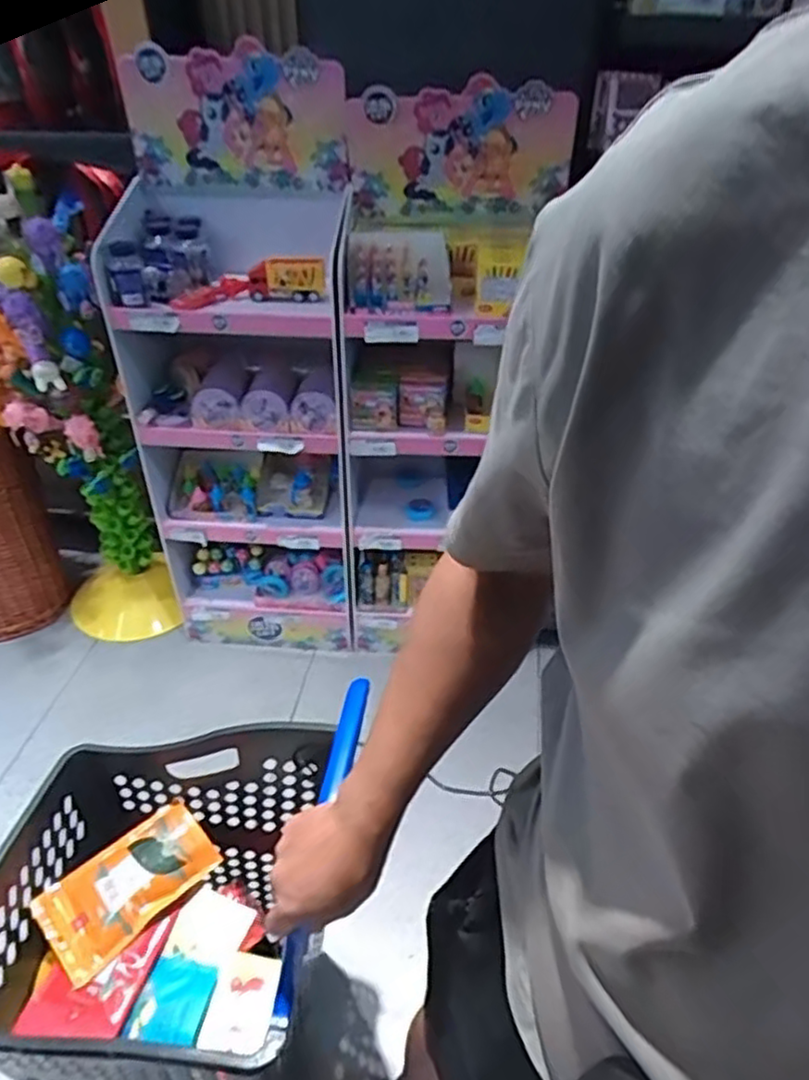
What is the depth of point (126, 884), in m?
0.971
